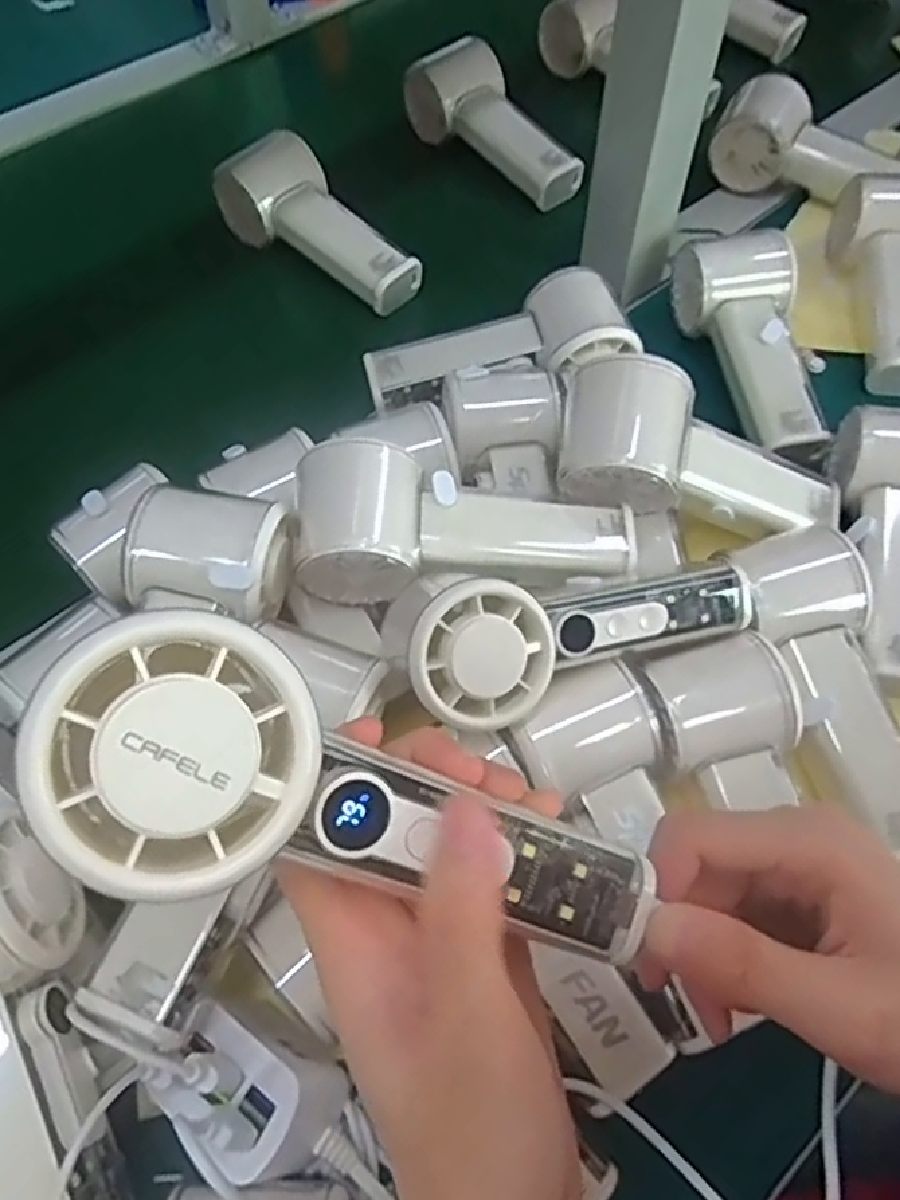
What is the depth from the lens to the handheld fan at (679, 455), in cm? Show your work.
Edges: (562, 434), (836, 491)
Real size parallel to the image plane ≈ 13.7 cm
Size in pixels = √((836 − 562)² + (491 − 434)²) = 280 px
Focal length ≈ 820 px
Distance = focal length × real size / size in pixels = 820 × 13.7 / 280 = 40.1 cm
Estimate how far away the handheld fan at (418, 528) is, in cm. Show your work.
Edges: (297, 522), (631, 522)
Real size parallel to the image plane ≈ 15.2 cm
Size in pixels = 631 − 297 = 334 px
Distance = focal length × real size / size in pixels = 820 × 15.2 / 334 = 37.3 cm
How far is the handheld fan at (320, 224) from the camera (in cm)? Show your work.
Edges: (237, 153), (391, 313)
Real size parallel to the image plane ≈ 14.7 cm
Size in pixels = √((391 − 237)² + (313 − 153)²) = 222 px
Distance = focal length × real size / size in pixels = 820 × 14.7 / 222 = 54.3 cm
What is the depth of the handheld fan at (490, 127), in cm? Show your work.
Edges: (425, 56), (549, 210)
Real size parallel to the image plane ≈ 14.4 cm
Size in pixels = √((549 − 425)² + (210 − 56)²) = 198 px
Distance = focal length × real size / size in pixels = 820 × 14.4 / 198 = 59.6 cm
